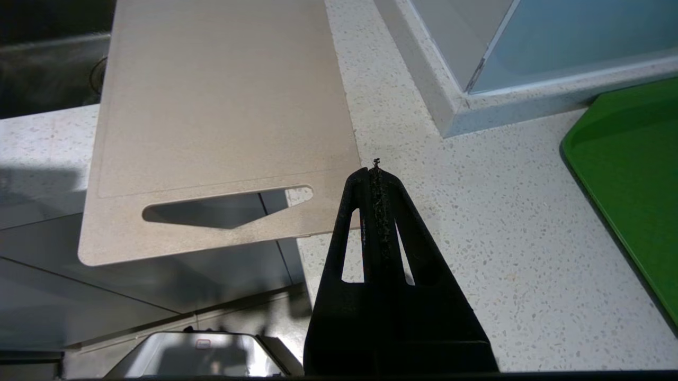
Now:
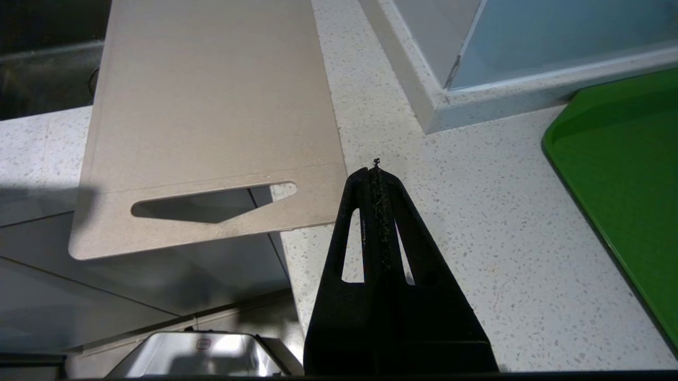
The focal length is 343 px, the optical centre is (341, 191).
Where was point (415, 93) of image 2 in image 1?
[432, 96]
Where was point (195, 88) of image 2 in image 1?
[206, 86]
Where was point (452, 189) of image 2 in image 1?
[471, 195]
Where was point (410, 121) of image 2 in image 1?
[427, 125]
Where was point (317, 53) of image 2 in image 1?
[330, 52]
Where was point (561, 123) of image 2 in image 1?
[581, 128]
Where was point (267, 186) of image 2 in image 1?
[282, 190]
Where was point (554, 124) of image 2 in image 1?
[574, 129]
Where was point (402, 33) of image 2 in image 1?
[420, 33]
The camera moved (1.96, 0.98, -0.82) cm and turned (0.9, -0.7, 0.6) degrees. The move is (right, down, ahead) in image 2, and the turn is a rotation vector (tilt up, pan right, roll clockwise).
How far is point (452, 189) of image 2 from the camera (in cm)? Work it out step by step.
Same point in image 1: (471, 195)
Lens distortion: small
Without the rotation = (471, 195) rotated by (-0.9, 0.7, -0.6) degrees = (476, 199)
Shift in x = 476 - 452 = 24 px
Pixels from centre = 476 - 341 = 135 px
Depth = (focal length · move right - pixels from centre · move ahead) / shift = (343 · 1.96 - 135 · (-0.82)) / 24 = (672.28 - (-110.7)) / 24 = 782.98 / 24 = 32.6 cm
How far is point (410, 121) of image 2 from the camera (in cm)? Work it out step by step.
Same point in image 1: (427, 125)
Lens distortion: small
Without the rotation = (427, 125) rotated by (-0.9, 0.7, -0.6) degrees = (431, 129)
Shift in x = 431 - 410 = 21 px
Pixels from centre = 431 - 341 = 90 px
Depth = (focal length · move right - pixels from centre · move ahead) / shift = (343 · 1.96 - 90 · (-0.82)) / 21 = (672.28 - (-73.8)) / 21 = 746.08 / 21 = 35.5 cm
